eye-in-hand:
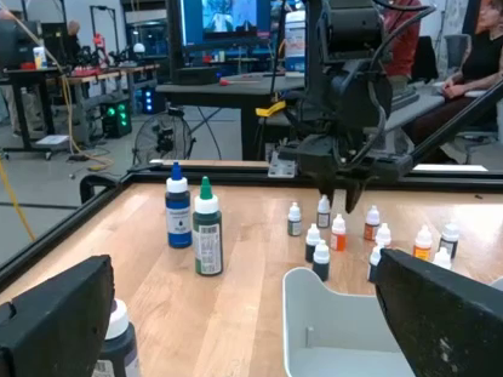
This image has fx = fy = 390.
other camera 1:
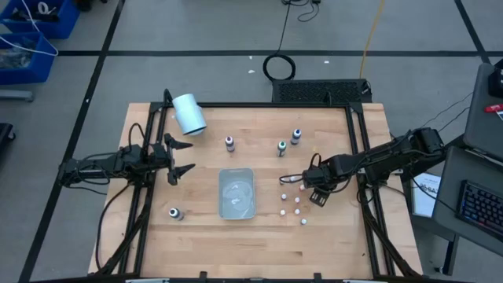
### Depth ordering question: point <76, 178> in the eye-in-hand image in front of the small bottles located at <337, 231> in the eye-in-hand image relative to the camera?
No

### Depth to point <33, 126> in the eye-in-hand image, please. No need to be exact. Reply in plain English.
351 cm, roughly.

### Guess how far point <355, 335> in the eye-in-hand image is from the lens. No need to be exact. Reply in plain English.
35 cm or so.

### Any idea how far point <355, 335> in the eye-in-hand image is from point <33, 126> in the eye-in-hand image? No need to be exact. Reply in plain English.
389 cm or so.

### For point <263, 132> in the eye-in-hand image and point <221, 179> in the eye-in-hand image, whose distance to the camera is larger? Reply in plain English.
That would be point <263, 132> in the eye-in-hand image.

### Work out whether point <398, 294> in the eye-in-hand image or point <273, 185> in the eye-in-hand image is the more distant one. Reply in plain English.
Looks like point <273, 185> in the eye-in-hand image.

